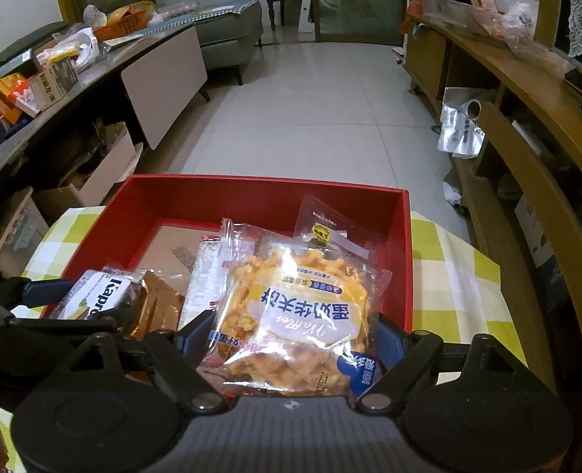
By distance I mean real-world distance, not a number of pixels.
dist the spot at pixel (491, 206) to the spot at pixel (419, 23) ... 78.9 centimeters
camera range to the spot at pixel (491, 206) ... 47.7 centimeters
distance the spot at pixel (253, 213) to the spot at pixel (300, 272) ... 15.8 centimeters
depth to the spot at pixel (275, 92) ... 116.3 centimeters
the spot at pixel (275, 92) to the spot at pixel (109, 402) dist ... 130.7 centimeters
the spot at pixel (300, 272) camera range ... 12.6 centimeters
camera-to-spot at pixel (168, 243) distance ... 29.5 centimeters
